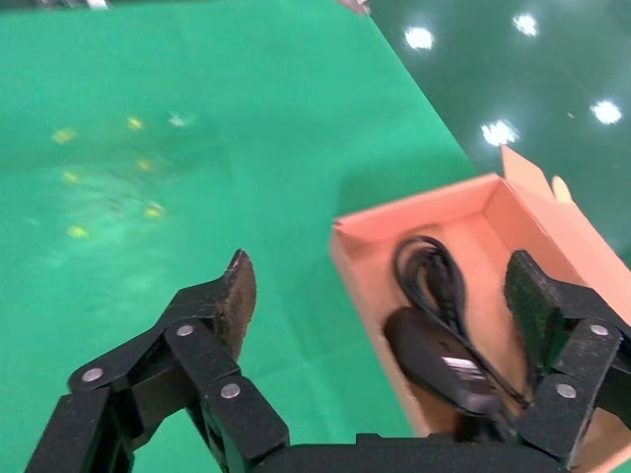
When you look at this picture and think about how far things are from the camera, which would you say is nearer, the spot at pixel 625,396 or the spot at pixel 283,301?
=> the spot at pixel 625,396
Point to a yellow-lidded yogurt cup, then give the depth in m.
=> I can't tell, because I don't see any yellow-lidded yogurt cup.
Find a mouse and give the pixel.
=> 439,359
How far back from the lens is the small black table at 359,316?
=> I don't see the small black table anywhere in the frame.
